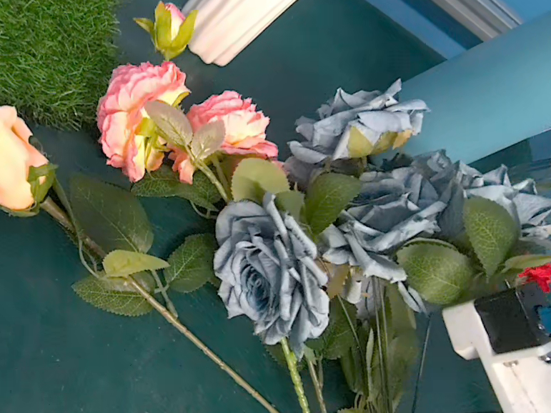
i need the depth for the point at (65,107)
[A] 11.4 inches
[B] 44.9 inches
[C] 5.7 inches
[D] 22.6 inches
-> A
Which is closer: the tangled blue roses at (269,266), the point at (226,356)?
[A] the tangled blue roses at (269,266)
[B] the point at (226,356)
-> A
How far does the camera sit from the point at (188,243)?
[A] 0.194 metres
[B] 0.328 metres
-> B
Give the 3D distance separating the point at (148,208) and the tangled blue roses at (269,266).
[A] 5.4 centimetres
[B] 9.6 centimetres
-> B
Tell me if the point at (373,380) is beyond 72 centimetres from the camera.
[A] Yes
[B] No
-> B
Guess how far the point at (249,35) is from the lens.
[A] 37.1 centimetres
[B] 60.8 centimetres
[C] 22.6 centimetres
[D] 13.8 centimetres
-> A
